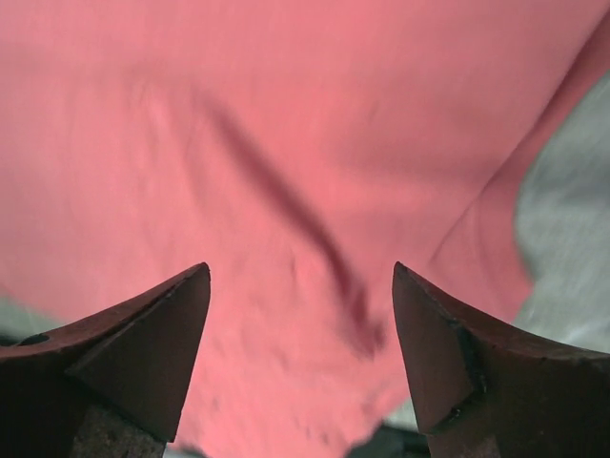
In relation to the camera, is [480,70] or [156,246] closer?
[480,70]

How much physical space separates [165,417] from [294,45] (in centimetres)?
17.8

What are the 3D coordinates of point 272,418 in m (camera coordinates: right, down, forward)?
(-0.037, 0.173, 0.337)

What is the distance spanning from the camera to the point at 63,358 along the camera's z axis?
0.064 m

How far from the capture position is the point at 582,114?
171 mm

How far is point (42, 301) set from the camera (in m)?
0.369

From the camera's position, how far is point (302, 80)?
0.203m

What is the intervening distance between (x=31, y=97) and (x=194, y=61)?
0.140 m

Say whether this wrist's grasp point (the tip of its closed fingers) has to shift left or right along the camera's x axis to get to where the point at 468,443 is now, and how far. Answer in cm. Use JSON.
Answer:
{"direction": "right", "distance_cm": 3.8}

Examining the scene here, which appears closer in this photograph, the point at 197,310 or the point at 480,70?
the point at 197,310

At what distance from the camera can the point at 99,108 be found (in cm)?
25.1

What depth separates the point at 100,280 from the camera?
32.7 cm

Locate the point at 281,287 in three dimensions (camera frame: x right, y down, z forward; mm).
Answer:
(-22, 43, 268)

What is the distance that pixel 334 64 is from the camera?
0.195m

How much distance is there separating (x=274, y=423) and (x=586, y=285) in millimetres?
271

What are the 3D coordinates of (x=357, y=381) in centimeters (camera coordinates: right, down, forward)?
(3.4, 11.7, 28.5)

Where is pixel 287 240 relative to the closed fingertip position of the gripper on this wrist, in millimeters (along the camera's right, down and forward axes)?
(-12, -9, 101)

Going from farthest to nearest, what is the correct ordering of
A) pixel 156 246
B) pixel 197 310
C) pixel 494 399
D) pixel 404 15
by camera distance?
pixel 156 246 → pixel 404 15 → pixel 197 310 → pixel 494 399

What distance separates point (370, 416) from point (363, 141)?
21.8cm

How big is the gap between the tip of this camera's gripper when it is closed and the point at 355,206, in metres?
0.087

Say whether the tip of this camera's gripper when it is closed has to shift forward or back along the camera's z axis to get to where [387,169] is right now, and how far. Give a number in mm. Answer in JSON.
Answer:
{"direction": "forward", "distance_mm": 60}

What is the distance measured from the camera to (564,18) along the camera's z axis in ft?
0.522

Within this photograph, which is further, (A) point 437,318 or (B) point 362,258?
(B) point 362,258

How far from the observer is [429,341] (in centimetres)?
10.1

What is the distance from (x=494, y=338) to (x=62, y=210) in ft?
1.098

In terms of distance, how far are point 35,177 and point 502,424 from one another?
35.4 cm

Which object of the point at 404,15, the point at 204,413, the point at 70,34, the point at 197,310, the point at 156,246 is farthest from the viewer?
the point at 204,413
